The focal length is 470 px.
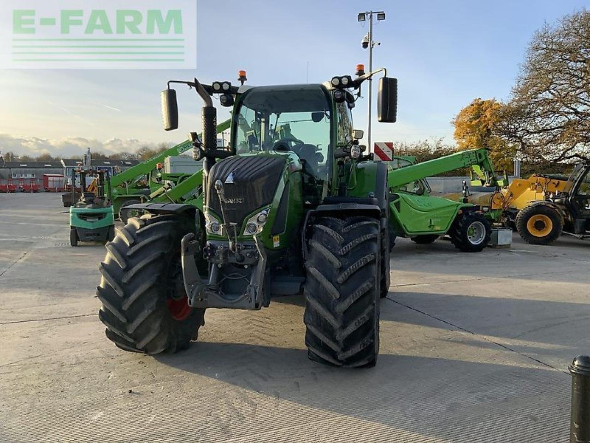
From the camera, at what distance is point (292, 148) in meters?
5.02

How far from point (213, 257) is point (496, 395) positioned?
245 centimetres

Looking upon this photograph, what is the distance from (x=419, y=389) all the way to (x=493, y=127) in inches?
977

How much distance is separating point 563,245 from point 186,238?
11.7m

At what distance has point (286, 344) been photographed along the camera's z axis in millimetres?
4574

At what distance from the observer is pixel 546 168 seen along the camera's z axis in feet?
79.0

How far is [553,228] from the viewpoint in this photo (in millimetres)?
12117

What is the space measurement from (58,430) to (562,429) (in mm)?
3286

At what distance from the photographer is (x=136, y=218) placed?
4.38m

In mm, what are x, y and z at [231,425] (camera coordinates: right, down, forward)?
(-418, 1344, 3119)

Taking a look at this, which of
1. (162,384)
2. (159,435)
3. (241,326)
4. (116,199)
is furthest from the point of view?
(116,199)

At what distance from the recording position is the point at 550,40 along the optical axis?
23.1 metres

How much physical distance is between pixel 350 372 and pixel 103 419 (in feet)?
6.19

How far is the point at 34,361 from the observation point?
13.7 feet

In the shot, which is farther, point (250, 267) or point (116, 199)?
point (116, 199)

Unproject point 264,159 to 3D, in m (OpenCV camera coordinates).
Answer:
(-0.27, -0.55, 4.17)

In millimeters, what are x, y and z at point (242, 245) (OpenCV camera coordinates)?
(-431, 200, 3902)

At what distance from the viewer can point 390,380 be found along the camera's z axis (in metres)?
3.81

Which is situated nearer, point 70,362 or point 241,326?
point 70,362

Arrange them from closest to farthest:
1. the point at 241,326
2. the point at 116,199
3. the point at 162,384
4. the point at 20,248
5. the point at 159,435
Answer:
the point at 159,435, the point at 162,384, the point at 241,326, the point at 20,248, the point at 116,199

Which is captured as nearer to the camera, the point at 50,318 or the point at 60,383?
the point at 60,383

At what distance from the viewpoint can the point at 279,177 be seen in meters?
4.07

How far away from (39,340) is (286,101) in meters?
3.54
